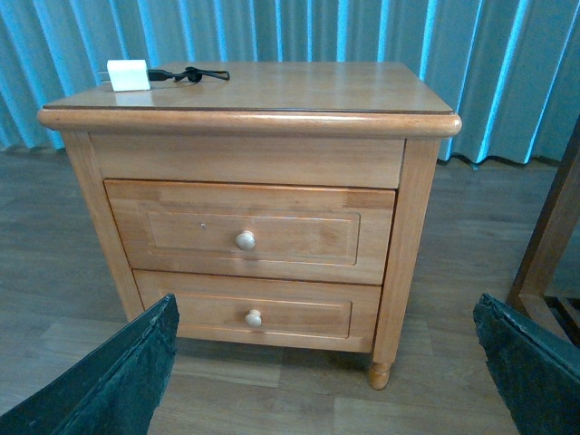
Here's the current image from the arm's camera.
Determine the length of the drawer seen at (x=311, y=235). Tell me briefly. It comes to about 36.8 cm.
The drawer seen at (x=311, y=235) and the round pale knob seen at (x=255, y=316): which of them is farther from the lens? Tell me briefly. I'd go with the round pale knob.
